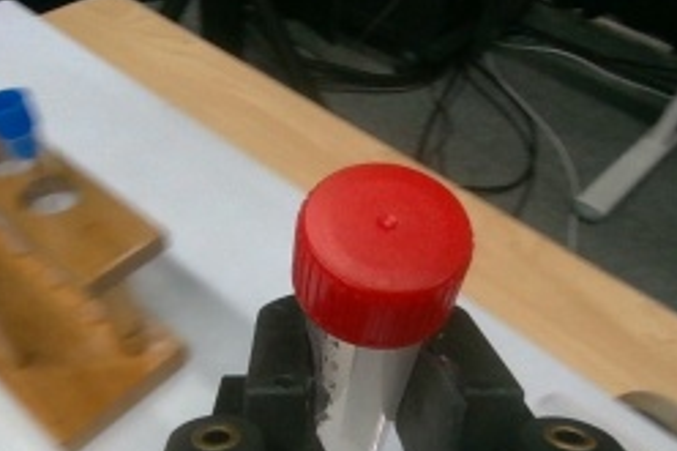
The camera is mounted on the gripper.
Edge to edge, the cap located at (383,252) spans 1.7 cm.
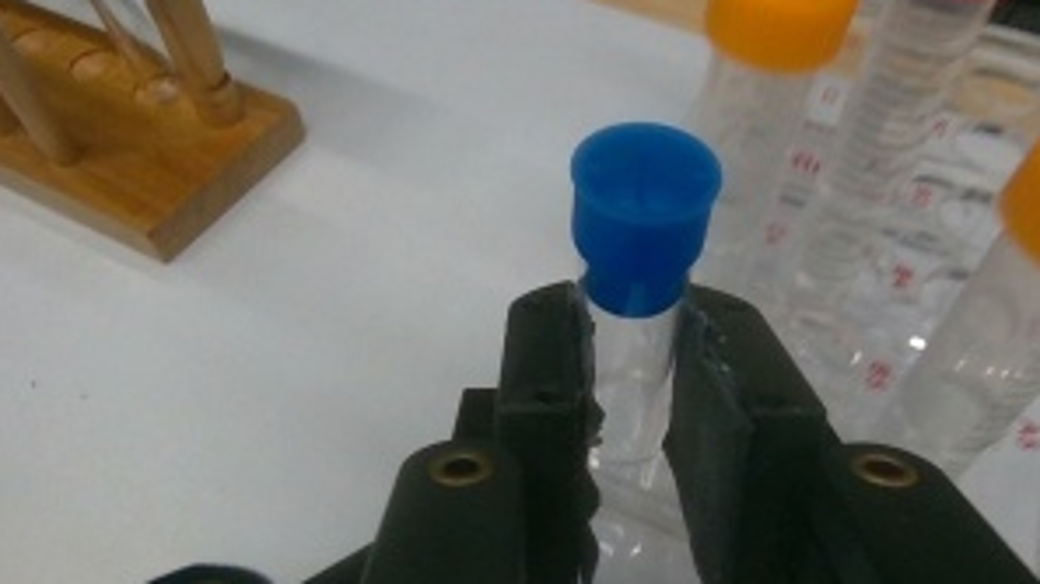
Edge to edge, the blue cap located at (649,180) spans 1.2 cm.
